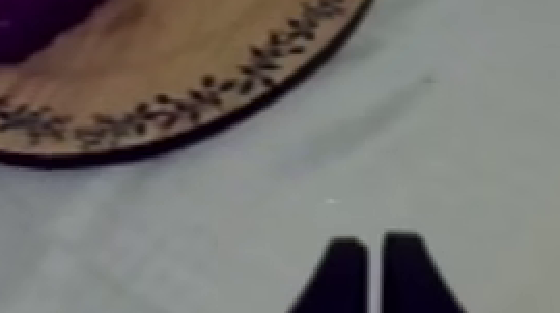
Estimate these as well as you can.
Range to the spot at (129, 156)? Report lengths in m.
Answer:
0.355 m
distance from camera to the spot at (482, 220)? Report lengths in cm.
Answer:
32.3 cm
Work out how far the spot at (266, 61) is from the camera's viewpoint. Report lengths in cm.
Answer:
36.6 cm
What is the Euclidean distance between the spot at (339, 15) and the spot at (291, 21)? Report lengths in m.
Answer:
0.023 m
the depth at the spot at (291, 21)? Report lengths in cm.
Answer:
38.0 cm
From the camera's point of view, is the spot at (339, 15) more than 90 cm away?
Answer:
No
